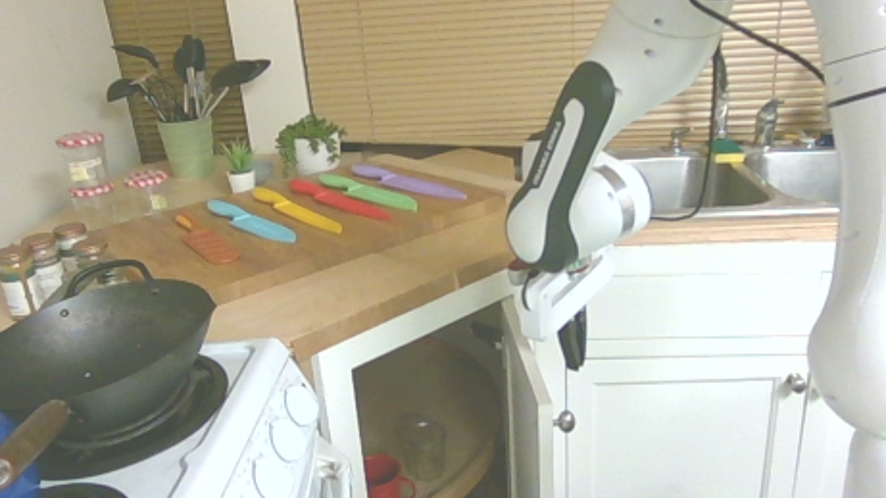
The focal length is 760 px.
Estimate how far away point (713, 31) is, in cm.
68.8
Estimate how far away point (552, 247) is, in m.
0.828
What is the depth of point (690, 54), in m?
0.700
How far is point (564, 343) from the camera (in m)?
1.069
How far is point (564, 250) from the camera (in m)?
0.829
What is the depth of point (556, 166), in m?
0.788
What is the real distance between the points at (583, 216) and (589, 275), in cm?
22.8
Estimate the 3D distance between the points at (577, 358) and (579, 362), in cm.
0.9
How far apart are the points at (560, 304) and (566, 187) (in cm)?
25.3
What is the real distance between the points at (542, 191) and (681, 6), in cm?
23.3
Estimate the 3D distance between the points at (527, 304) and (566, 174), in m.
0.237
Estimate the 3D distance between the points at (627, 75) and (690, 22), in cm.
7.3
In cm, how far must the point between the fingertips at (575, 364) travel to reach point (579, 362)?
1.6
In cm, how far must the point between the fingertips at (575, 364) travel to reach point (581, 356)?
1.9
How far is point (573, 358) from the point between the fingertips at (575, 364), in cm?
2.1
